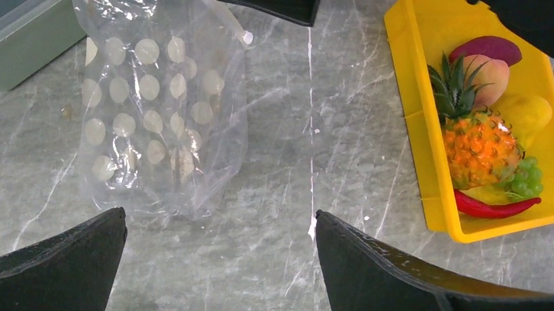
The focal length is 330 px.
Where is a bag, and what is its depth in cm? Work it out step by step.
Pixel: (162, 150)
Opposite edges: (83, 106), (246, 106)
Size in pixels = 246 - 83 = 163 px
Actual size ≈ 20.4 cm
Depth = focal length · actual size / size in pixels = 330 · 20.4 / 163 = 41.3 cm
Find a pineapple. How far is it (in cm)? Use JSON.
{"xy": [481, 148], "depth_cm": 41.4}
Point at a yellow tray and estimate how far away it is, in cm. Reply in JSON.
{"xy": [432, 20], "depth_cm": 53.6}
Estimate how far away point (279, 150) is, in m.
0.45
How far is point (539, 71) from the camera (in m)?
0.51
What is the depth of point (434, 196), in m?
0.46
